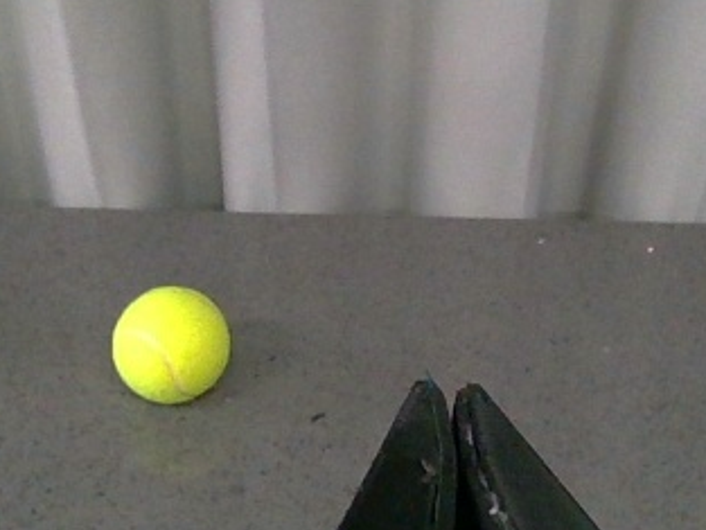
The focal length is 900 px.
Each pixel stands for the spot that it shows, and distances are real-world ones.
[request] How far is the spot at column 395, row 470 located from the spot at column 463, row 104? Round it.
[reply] about 0.61 m
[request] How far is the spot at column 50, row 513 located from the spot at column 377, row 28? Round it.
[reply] about 0.39 m
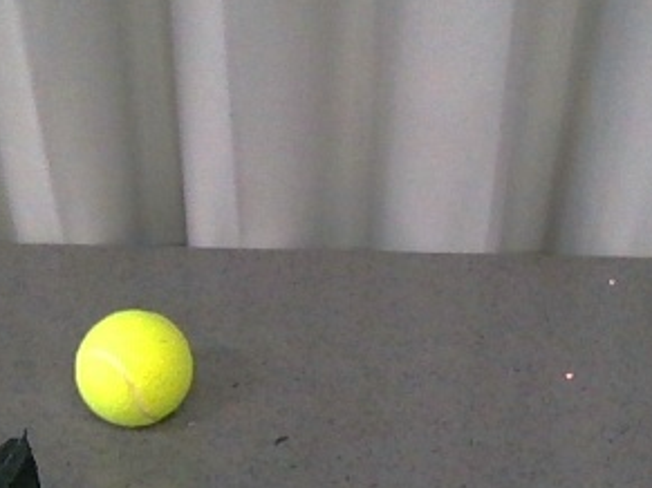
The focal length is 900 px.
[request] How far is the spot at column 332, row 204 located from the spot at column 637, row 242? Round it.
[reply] about 0.25 m
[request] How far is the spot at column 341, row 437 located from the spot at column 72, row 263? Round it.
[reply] about 0.28 m
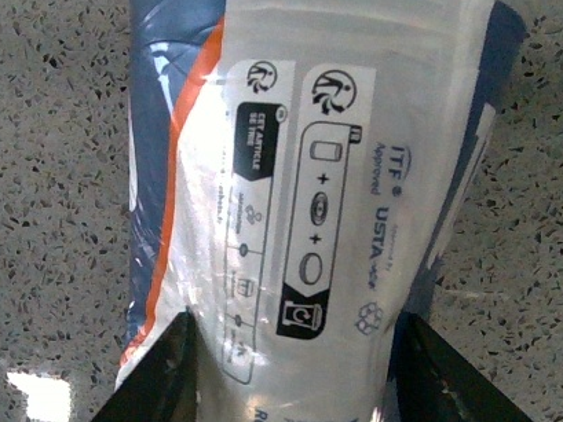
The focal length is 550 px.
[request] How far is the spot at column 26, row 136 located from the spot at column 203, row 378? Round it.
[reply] about 0.10 m
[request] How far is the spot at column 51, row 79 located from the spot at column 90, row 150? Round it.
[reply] about 0.02 m
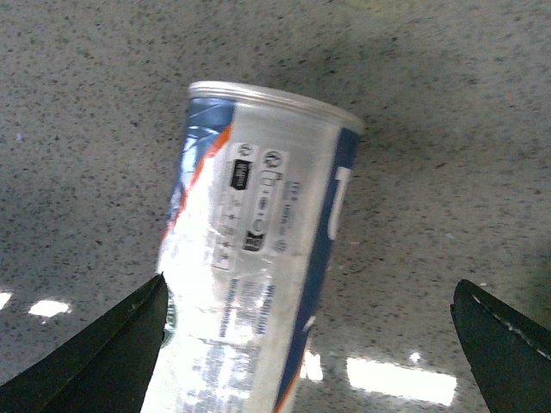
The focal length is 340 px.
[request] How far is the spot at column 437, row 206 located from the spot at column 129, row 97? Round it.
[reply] about 0.18 m
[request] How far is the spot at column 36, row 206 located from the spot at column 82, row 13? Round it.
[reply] about 0.11 m
